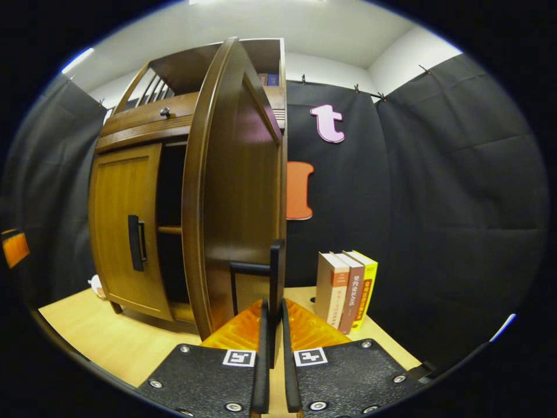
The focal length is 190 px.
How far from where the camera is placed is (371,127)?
96.6 centimetres

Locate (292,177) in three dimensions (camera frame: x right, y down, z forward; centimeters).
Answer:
(7.5, -18.8, 96.0)

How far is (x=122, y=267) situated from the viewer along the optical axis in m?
0.355

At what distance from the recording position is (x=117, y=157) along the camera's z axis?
0.348 meters

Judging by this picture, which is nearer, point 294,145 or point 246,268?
point 246,268

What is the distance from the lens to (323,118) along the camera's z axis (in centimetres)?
95.9

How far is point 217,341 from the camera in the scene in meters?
0.073

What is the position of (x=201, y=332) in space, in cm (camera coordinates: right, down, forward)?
(-6.3, 11.8, 11.4)

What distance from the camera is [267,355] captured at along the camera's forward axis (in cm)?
6.7

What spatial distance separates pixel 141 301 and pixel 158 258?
7.58 inches

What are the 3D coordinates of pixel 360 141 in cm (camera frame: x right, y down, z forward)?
(48.8, -45.4, 96.3)

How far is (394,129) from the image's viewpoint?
2.926 ft

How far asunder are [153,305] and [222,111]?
55.1 cm

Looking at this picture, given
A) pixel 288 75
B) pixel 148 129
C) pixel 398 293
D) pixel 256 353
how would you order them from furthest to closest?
pixel 288 75 > pixel 398 293 > pixel 148 129 > pixel 256 353

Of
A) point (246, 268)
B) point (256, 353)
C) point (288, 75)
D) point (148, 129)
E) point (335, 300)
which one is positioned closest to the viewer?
point (256, 353)

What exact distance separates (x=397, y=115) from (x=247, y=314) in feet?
4.264

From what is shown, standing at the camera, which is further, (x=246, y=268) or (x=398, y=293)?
(x=398, y=293)

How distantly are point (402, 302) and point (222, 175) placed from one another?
1.126 m

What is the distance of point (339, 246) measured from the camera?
95.2cm

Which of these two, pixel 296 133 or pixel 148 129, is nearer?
pixel 148 129

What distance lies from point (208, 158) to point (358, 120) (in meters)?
1.176

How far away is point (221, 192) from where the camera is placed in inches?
5.48

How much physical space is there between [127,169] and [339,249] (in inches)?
39.65
